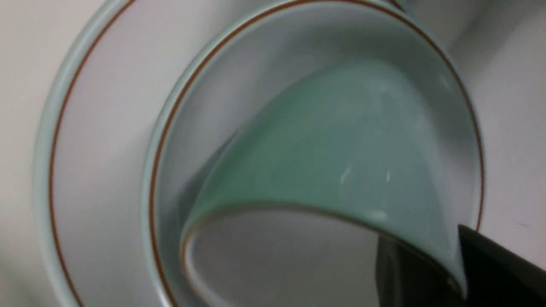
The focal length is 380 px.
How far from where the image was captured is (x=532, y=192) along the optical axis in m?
0.229

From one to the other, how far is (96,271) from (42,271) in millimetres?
25

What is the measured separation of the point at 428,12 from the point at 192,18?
12.6 centimetres

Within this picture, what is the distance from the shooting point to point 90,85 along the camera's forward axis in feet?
0.428

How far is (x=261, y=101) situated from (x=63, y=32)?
0.258 feet

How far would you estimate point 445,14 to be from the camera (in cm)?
20.4

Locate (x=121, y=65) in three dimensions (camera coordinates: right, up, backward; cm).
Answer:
(-5.3, 3.3, -13.5)

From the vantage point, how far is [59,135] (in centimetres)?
12.6

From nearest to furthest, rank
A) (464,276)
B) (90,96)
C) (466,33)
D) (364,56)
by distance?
1. (464,276)
2. (90,96)
3. (364,56)
4. (466,33)

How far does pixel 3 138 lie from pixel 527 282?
162mm

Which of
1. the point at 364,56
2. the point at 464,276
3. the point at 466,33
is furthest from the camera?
the point at 466,33

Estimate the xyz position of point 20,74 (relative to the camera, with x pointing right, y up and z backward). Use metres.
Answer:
(-0.089, 0.029, -0.135)

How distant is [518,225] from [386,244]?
0.533 ft

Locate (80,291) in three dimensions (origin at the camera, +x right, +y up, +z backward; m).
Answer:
(-0.064, -0.044, -0.128)

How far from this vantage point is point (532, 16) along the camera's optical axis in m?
0.229

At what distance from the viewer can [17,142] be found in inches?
5.34

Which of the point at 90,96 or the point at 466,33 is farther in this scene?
the point at 466,33

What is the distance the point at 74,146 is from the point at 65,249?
34 mm

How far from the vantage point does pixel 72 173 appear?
127 millimetres

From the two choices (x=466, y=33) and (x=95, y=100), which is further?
(x=466, y=33)

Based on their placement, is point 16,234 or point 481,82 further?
point 481,82

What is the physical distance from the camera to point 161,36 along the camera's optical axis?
141 mm

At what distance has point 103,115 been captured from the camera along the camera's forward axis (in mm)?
131
